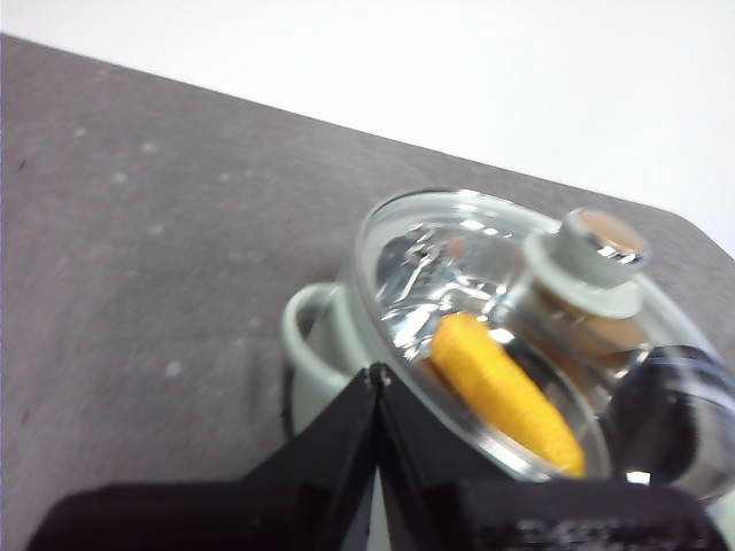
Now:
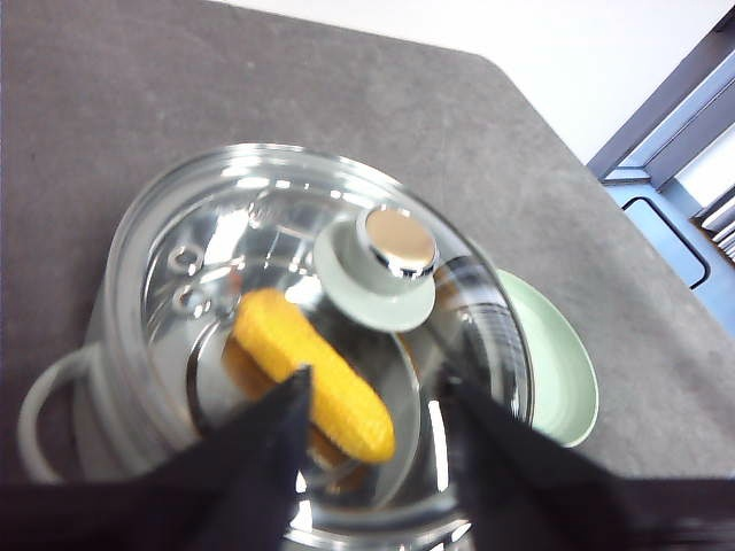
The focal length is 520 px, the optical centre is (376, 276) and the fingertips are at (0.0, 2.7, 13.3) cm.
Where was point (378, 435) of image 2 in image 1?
[567, 459]
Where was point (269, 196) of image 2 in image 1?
[477, 241]
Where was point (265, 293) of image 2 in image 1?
[462, 314]
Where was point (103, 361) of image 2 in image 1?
[347, 293]
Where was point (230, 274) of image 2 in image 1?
[433, 312]
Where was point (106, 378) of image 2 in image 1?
[347, 305]
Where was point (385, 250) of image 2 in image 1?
[597, 236]
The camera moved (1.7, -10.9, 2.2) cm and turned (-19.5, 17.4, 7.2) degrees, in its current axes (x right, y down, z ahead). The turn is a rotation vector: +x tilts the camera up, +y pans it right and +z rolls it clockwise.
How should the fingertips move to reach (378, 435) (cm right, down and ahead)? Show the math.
Same point in image 1: (567, 459)
Lens distortion: small
Corrected for the turn = (567, 459) rotated by (19.5, -17.4, -7.2) degrees = (403, 256)
Shift in y = 256 - 435 = -179 px
Pixels from centre = 256 - 276 = -20 px
Depth = (focal length × move down - pixels from centre × move ahead) / shift = (520 × (-10.9) - (-20) × 2.2) / (-179) = (-5668 - (-44)) / (-179) = -5624 / (-179) = 31.4 cm
Right of the camera = (x - centre x) × depth / focal length = (378 - 376) × 31.4 / 520 = 0.1 cm
Down from the camera = (y - centre y) × depth / focal length = (435 - 276) × 31.4 / 520 = 9.6 cm
From the fingertips = (right, down, depth) - fingertips = (0.1, 9.6, 31.4) - (0.0, 2.7, 13.3) = (0.1, 6.9, 18.1) cm
Between the fingers? no
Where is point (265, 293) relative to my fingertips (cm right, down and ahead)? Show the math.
Same point in image 1: (462, 314)
Lens distortion: small
Corrected for the turn = (462, 314) rotated by (19.5, -17.4, -7.2) degrees = (295, 131)
Shift in y = 131 - 293 = -162 px
Pixels from centre = 131 - 276 = -145 px
Depth = (focal length × move down - pixels from centre × move ahead) / shift = (520 × (-10.9) - (-145) × 2.2) / (-162) = (-5668 - (-319)) / (-162) = -5349 / (-162) = 33.0 cm
Right of the camera = (x - centre x) × depth / focal length = (265 - 376) × 33.0 / 520 = -7.0 cm
Down from the camera = (y - centre y) × depth / focal length = (293 - 276) × 33.0 / 520 = 1.1 cm
From the fingertips = (right, down, depth) - fingertips = (-7.0, 1.1, 33.0) - (0.0, 2.7, 13.3) = (-7.0, -1.6, 19.7) cm
Between the fingers? no
